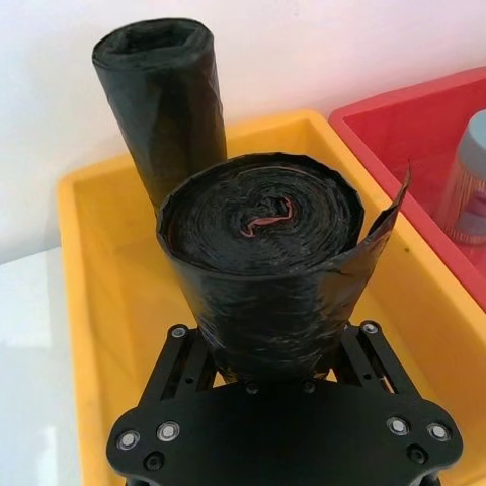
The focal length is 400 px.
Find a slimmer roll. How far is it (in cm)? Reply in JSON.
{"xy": [163, 100], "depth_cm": 15.5}
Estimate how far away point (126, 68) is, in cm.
14.5
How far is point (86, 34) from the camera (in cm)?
20.8
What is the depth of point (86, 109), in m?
0.239
